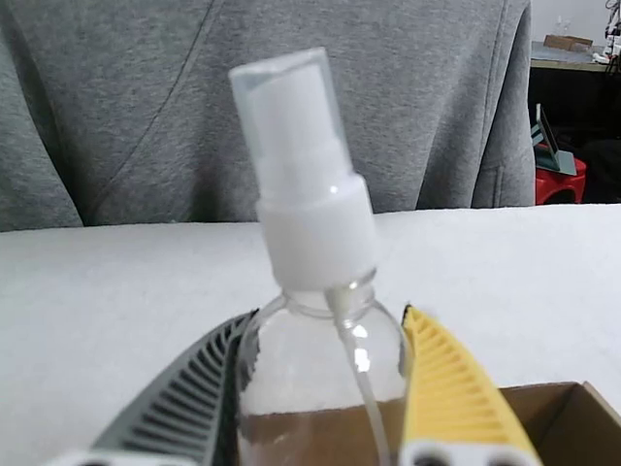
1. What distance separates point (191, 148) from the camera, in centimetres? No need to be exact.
33 centimetres
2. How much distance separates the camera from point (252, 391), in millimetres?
99 millimetres
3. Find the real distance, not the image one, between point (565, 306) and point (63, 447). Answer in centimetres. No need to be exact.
31 centimetres
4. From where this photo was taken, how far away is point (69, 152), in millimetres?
323 millimetres
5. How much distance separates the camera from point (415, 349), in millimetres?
104 millimetres
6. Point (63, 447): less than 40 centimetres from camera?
yep
